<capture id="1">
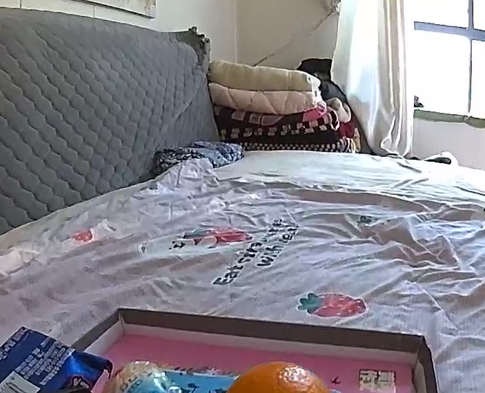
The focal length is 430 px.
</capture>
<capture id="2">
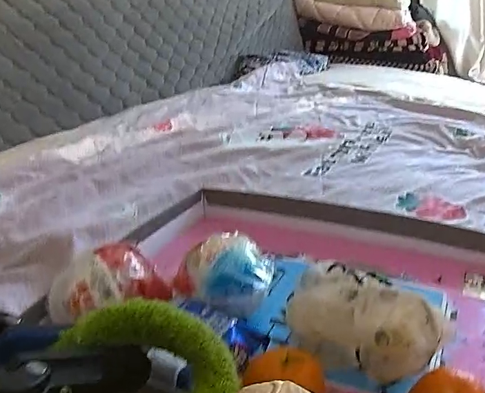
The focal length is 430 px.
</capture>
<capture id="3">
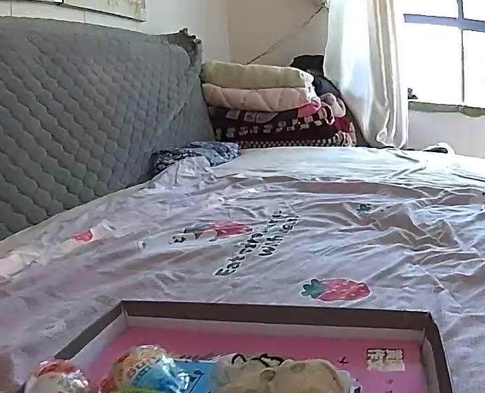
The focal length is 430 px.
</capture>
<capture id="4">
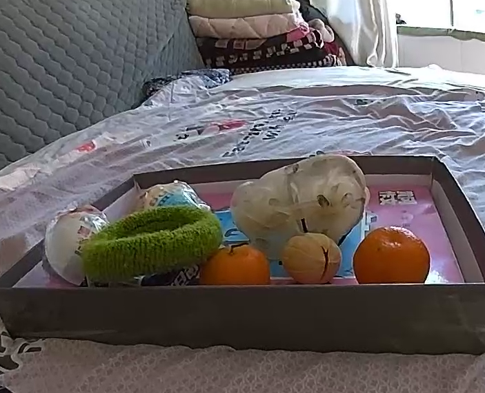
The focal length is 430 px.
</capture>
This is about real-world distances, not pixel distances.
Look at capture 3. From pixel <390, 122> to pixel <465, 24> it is 136.1 centimeters.
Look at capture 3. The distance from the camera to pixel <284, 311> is 36.5 centimeters.
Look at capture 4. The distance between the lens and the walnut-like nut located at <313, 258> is 22.1 centimeters.
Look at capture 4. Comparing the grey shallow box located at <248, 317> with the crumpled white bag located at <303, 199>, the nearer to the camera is the grey shallow box.
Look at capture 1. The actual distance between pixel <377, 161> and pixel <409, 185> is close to 45.4 centimeters.
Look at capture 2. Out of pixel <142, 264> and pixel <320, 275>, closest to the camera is pixel <320, 275>.
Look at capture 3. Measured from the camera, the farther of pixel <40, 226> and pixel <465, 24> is pixel <465, 24>.
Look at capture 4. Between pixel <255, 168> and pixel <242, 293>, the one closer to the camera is pixel <242, 293>.
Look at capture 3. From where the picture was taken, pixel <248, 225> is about 69.7 centimeters away.
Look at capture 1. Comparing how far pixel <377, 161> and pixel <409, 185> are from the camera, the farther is pixel <377, 161>.
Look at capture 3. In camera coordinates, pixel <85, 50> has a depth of 123.4 centimeters.
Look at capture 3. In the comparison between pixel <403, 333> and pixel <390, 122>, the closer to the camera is pixel <403, 333>.
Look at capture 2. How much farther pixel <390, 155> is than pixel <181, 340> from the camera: 40.9 centimeters.
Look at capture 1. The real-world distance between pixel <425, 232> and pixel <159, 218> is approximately 47.2 centimeters.
